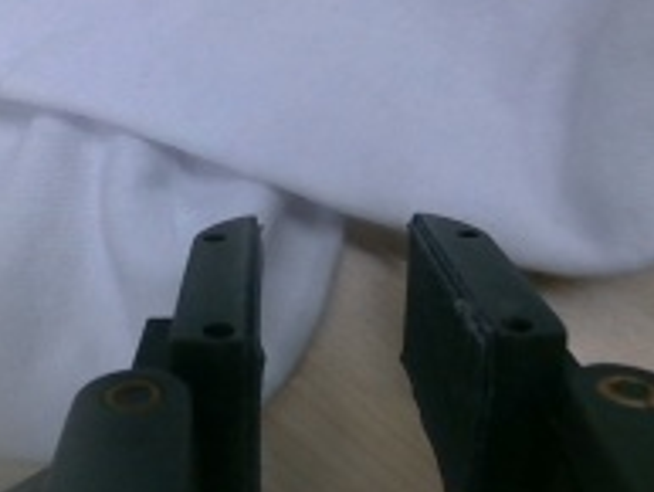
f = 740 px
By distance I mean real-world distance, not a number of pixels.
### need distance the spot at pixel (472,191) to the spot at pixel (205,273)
54 mm

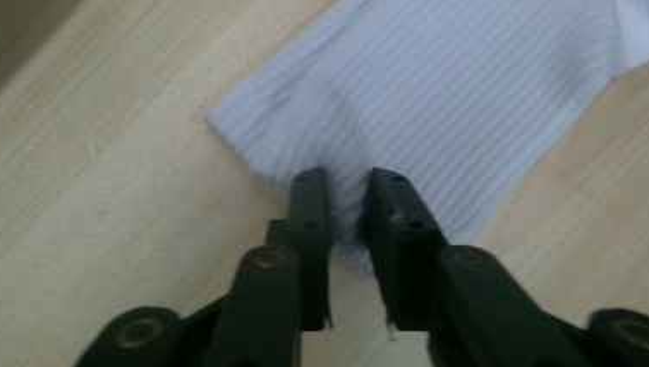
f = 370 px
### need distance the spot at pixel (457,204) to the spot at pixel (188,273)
87 mm

